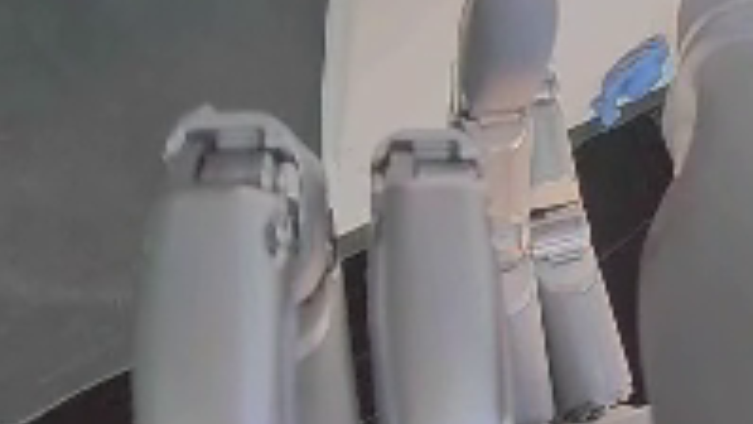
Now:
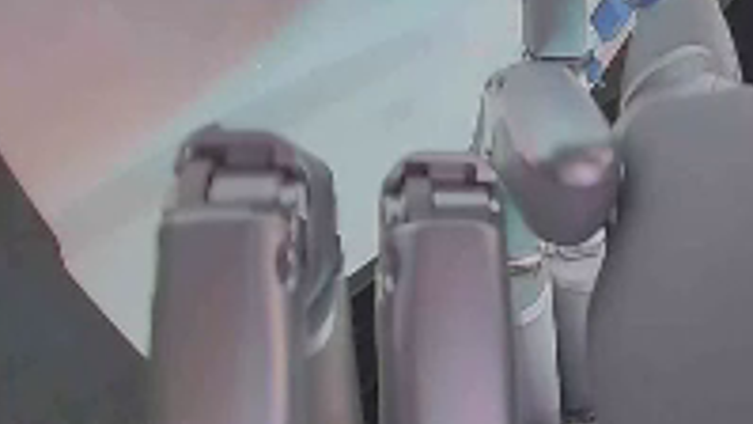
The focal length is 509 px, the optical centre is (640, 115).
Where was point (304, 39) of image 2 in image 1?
out of view
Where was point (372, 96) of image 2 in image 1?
out of view
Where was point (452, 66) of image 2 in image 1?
out of view
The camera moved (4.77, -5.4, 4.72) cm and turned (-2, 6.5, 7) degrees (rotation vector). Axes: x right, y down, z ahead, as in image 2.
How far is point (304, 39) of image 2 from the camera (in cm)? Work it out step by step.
Same point in image 1: out of view, so can't triangulate
Depth ≈ 13.7 cm
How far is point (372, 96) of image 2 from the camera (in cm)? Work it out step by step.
Same point in image 1: out of view, so can't triangulate
Depth ≈ 19.2 cm
